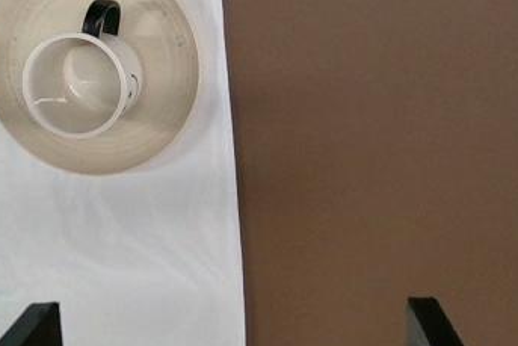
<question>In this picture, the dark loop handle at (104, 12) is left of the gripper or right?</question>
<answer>Left</answer>
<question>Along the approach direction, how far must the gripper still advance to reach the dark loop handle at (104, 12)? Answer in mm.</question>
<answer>Approx. 395 millimeters</answer>
